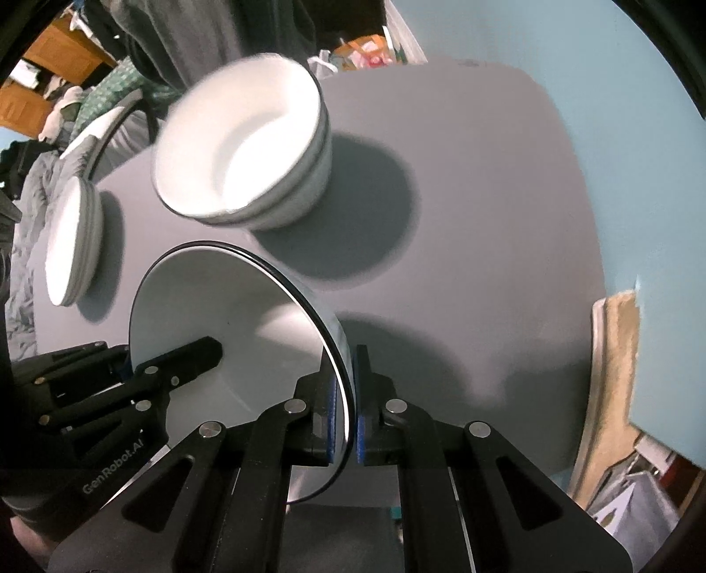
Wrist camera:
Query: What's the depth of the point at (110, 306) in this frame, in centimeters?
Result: Around 25 centimeters.
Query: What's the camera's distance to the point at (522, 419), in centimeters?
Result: Roughly 16 centimeters from the viewpoint.
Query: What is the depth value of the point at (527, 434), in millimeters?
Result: That's 163 millimeters.
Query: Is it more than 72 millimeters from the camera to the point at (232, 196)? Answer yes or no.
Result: yes
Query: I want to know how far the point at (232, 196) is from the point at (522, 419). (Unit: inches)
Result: Estimated: 11 inches.
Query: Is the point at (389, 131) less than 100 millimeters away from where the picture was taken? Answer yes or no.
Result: no
